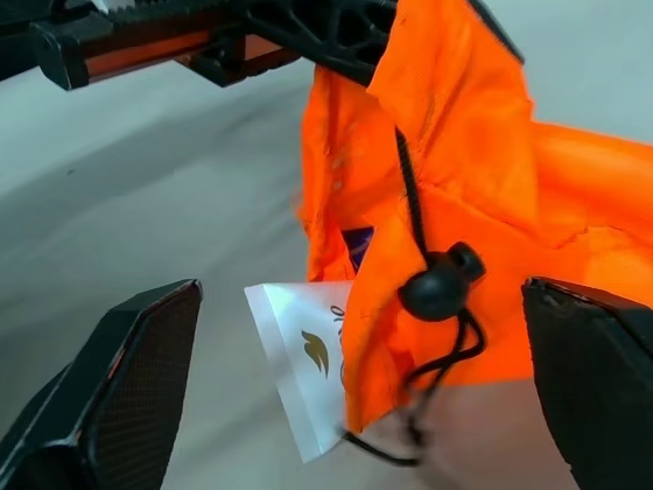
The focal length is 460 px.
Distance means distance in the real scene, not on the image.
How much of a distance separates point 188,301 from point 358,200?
0.255ft

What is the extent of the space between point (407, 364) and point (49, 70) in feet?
0.382

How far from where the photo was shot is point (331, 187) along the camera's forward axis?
0.149 meters

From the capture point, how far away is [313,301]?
146mm

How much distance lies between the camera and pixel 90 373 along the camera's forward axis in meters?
0.063

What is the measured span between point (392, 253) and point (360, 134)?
55 millimetres

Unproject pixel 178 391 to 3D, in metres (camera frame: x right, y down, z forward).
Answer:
(-0.028, 0.028, 0.086)

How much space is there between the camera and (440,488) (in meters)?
0.127

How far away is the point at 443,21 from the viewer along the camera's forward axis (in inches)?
3.66

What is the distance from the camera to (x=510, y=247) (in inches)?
4.43

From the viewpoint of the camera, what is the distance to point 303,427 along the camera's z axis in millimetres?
129

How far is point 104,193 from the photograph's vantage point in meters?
0.282

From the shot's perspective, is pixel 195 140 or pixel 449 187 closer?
pixel 449 187

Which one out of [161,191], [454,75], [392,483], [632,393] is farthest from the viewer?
[161,191]

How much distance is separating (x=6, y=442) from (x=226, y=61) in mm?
108

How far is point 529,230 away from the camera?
109mm

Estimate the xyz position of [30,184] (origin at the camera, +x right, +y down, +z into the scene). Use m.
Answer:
(-0.203, -0.041, 0.309)

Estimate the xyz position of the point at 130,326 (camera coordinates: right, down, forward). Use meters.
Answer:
(-0.031, 0.013, 0.071)

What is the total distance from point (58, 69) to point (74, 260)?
16.2cm

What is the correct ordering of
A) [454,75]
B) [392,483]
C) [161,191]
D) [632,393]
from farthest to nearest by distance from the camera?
1. [161,191]
2. [392,483]
3. [454,75]
4. [632,393]

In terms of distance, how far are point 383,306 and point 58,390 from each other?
0.066m

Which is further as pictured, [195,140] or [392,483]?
[195,140]

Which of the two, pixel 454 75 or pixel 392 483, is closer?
pixel 454 75
